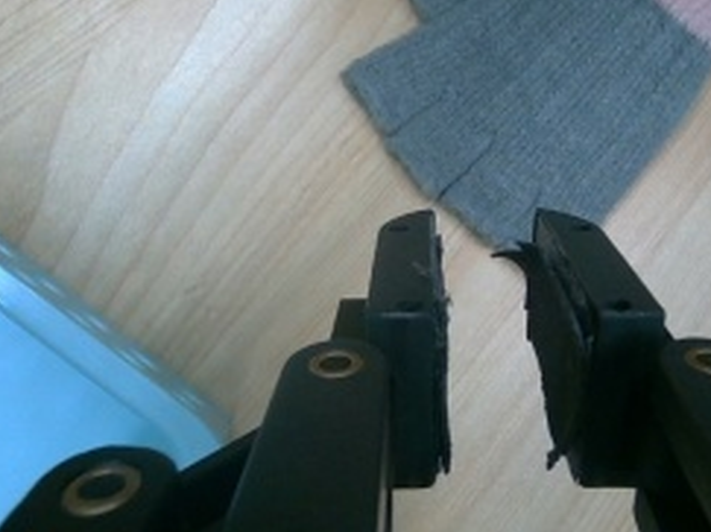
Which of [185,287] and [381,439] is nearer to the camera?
[381,439]

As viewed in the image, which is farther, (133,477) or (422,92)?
(422,92)

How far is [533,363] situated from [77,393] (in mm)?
134

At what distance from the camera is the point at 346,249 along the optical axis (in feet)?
0.649

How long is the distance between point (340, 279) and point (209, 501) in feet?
0.421

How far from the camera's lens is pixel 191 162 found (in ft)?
0.654

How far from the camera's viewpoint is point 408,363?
0.084 m

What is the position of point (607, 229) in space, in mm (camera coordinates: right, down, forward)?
(84, -12, 202)

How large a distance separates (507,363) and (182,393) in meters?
0.095

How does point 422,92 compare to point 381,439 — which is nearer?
point 381,439

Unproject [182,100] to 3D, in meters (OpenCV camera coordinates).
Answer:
(-0.051, -0.050, 0.202)

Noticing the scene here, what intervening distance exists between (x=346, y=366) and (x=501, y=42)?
15.5 cm

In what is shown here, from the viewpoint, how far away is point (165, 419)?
0.108 meters

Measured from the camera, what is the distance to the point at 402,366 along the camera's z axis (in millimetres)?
84

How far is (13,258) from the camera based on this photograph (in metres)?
0.170

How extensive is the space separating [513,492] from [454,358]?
0.045 m

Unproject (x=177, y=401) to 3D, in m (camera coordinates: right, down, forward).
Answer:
(-0.029, 0.022, 0.109)

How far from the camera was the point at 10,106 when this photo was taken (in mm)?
199

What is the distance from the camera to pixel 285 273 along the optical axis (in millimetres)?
196

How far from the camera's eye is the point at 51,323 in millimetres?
109

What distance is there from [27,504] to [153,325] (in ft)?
0.439
